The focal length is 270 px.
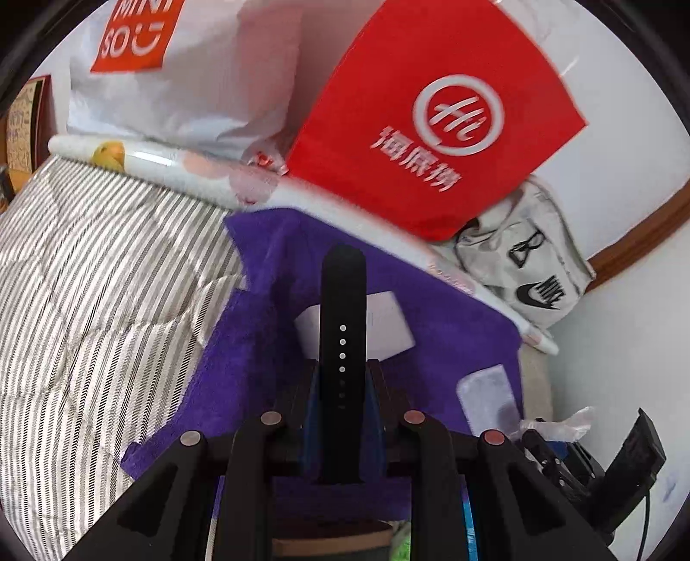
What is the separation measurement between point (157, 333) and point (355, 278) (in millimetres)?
134

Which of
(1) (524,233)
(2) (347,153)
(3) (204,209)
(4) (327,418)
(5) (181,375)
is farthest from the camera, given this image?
(1) (524,233)

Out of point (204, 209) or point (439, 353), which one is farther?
point (439, 353)

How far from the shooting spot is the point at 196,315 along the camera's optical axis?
0.16m

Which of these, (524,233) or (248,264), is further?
(524,233)

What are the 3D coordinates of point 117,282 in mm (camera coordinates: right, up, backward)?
(-157, 12, -137)

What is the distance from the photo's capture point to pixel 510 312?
0.33 metres

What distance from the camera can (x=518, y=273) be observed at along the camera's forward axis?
31.7 centimetres

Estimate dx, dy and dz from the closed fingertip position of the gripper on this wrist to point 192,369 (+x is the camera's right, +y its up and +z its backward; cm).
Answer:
(-9.6, -1.1, -1.7)

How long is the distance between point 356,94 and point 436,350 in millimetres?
259

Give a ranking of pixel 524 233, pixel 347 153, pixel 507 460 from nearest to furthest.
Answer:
pixel 507 460, pixel 347 153, pixel 524 233

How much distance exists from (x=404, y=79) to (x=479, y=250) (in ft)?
0.83

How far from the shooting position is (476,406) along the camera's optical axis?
25.0 centimetres

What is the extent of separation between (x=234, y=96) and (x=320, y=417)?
222 mm

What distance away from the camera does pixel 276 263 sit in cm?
16.7

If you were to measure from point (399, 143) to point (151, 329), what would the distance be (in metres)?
0.26

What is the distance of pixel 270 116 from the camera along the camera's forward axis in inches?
7.69

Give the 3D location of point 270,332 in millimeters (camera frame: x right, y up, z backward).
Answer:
(-39, -19, -144)

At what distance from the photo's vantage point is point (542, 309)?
358 millimetres

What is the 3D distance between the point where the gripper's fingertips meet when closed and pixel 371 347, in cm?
5.6

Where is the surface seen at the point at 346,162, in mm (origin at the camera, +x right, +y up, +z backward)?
(6, 139, -244)

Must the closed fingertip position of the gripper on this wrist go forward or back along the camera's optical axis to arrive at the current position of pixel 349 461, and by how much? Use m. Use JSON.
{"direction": "back", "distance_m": 0.020}

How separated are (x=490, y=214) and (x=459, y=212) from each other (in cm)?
6.6

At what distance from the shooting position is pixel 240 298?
13.8cm

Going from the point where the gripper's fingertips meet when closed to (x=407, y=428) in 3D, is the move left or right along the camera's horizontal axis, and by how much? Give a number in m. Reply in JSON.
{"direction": "right", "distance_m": 0.021}

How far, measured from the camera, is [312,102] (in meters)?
0.21

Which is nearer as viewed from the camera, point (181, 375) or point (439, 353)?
point (181, 375)
